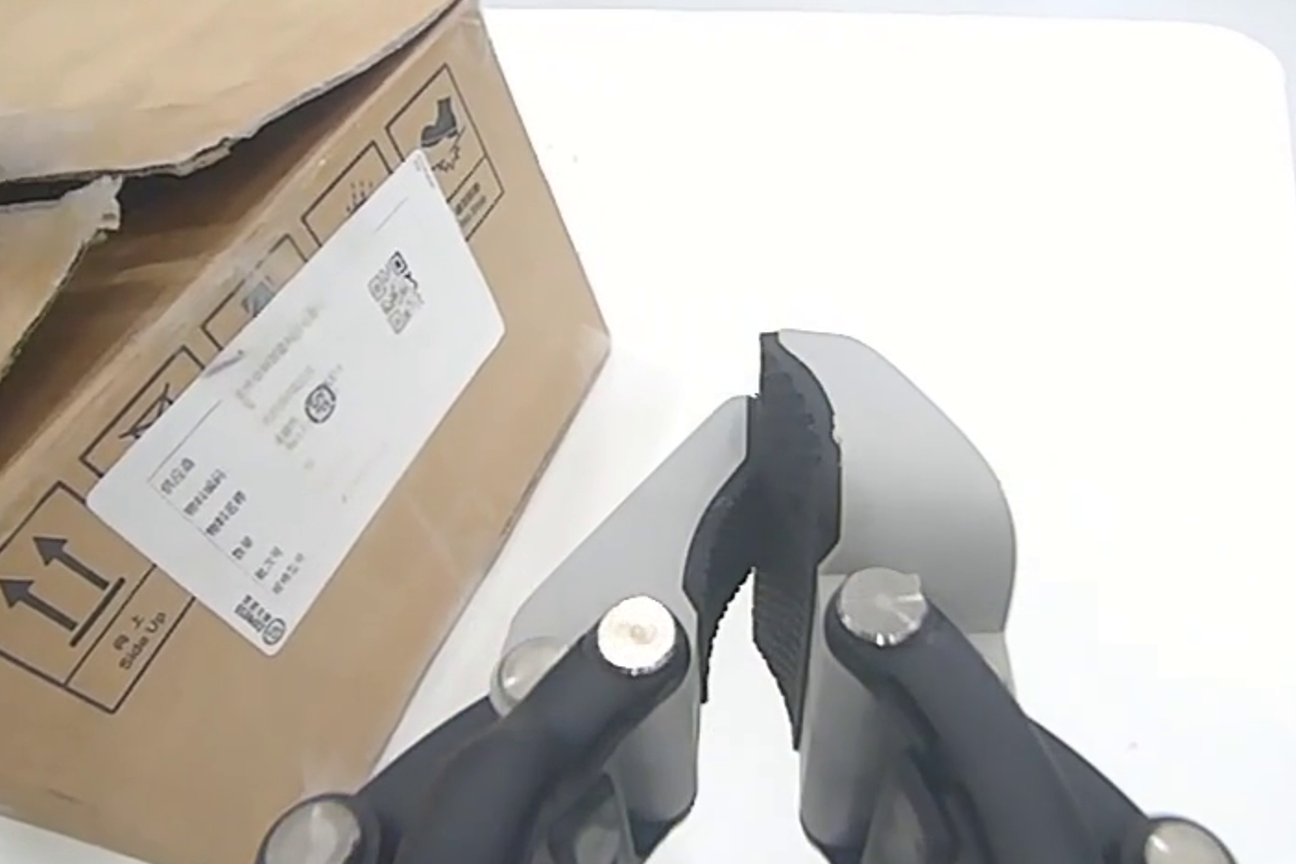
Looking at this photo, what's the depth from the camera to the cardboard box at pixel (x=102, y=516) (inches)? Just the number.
7.5
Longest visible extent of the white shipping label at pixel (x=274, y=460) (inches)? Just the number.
4.9
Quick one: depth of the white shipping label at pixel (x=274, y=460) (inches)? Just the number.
9.0
